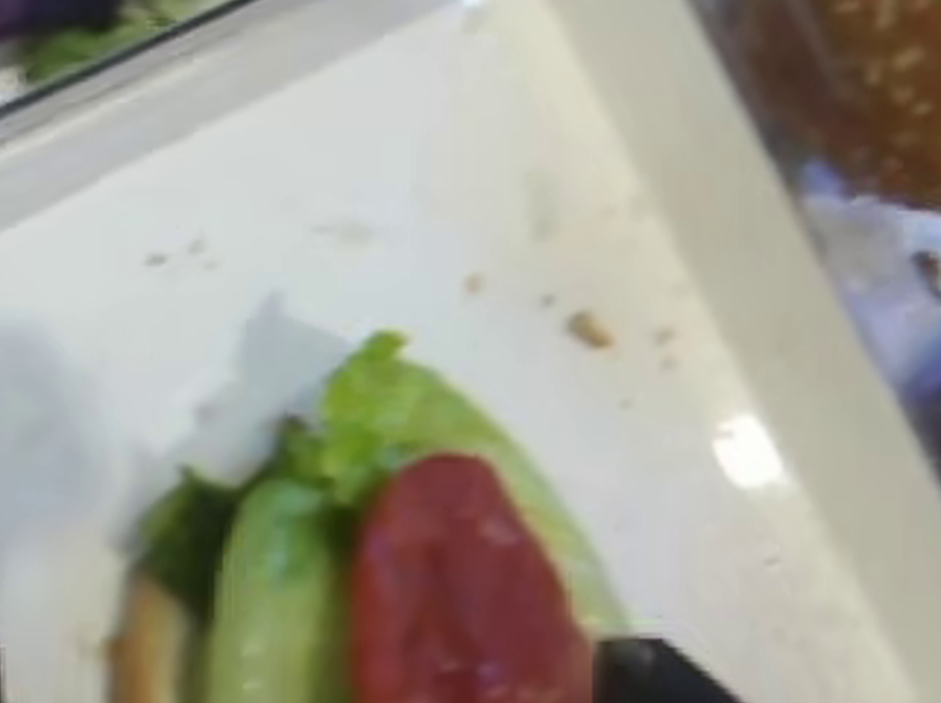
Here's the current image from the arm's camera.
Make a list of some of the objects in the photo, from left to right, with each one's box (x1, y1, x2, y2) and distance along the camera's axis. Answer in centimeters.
green lettuce leaf: [18, 9, 167, 85], 22.3 cm
green lettuce leaf: [138, 469, 243, 624], 21.6 cm
green lettuce leaf: [284, 334, 627, 636], 21.8 cm

